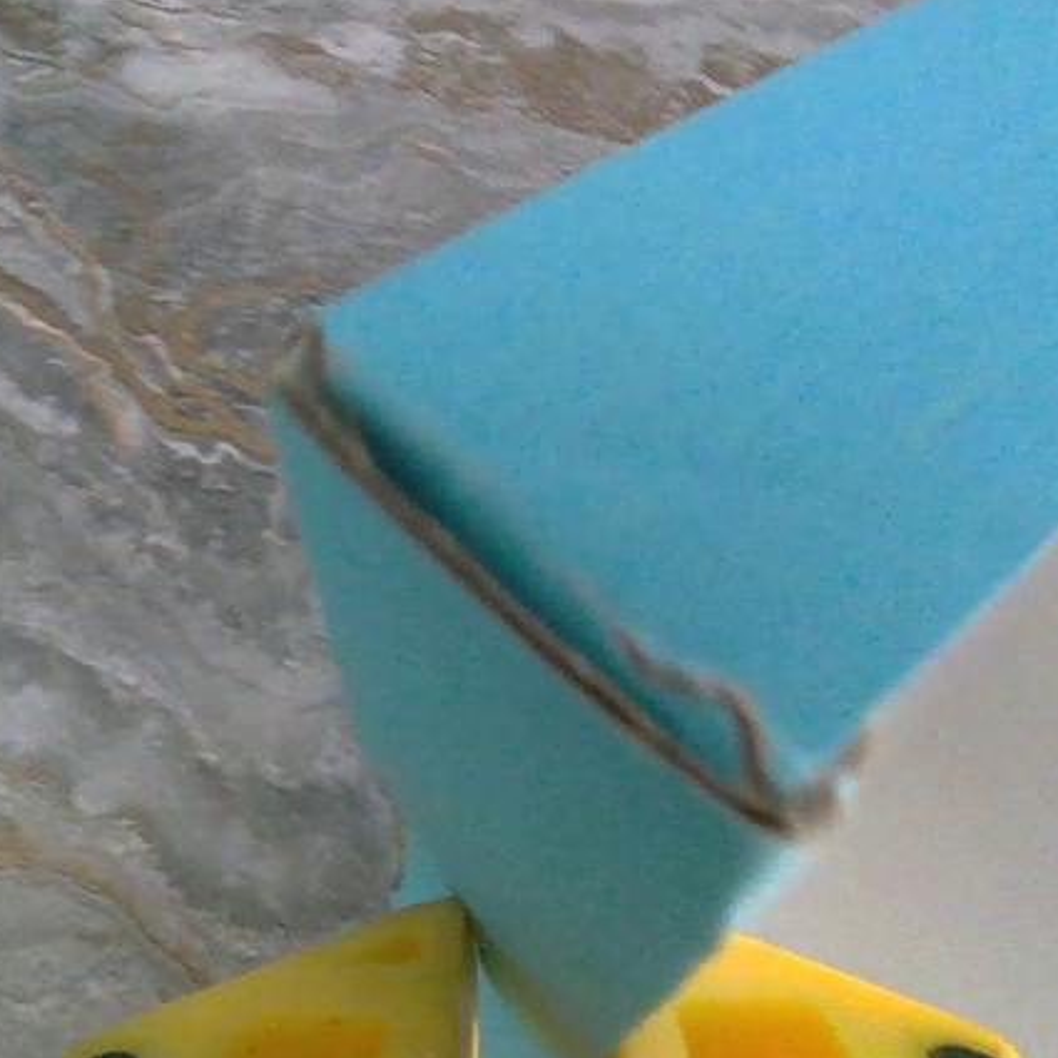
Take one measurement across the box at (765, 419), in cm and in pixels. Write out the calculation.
Physical span: about 3.4 cm
Opposite edges: (527, 204), (977, 611)
Span in the image = sqrt((977 - 527)^2 + (611 - 204)^2) = 607 px
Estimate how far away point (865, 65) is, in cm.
6.7
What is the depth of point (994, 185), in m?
0.061
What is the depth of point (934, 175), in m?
0.061
